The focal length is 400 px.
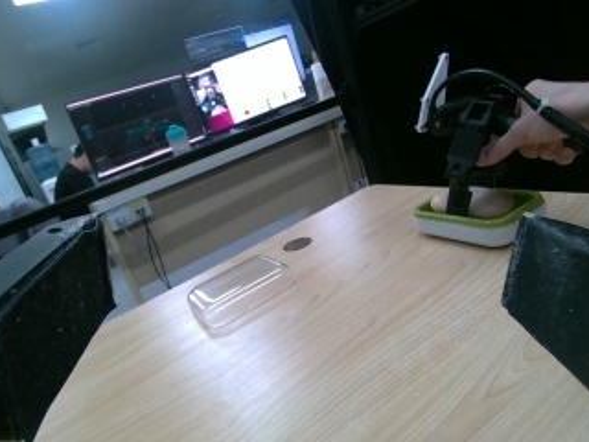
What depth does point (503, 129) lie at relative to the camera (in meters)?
0.418

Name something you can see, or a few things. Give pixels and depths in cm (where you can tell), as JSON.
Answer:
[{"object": "soap", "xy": [490, 205], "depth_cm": 46.5}, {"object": "dish", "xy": [475, 225]}]

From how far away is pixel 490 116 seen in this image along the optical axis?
0.416 metres

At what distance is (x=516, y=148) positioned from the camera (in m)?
0.415

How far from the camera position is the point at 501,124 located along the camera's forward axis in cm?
41.9
